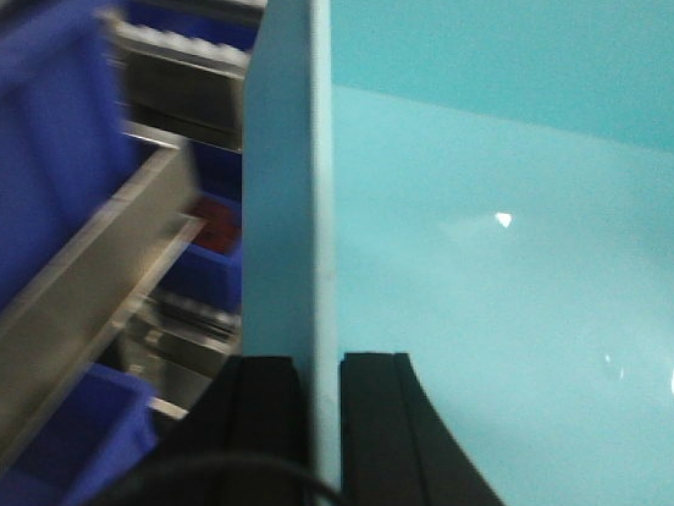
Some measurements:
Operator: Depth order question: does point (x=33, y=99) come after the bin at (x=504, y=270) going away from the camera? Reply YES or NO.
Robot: YES
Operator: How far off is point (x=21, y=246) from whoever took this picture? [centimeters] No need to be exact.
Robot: 36 cm
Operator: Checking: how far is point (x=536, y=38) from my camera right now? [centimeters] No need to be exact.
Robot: 24 cm
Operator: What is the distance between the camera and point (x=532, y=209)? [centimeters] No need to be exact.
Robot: 25 cm
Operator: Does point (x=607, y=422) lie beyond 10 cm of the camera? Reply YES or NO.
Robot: YES
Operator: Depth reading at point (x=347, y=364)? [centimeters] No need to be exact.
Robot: 10 cm
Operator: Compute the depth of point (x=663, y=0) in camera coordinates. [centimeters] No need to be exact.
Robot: 23 cm
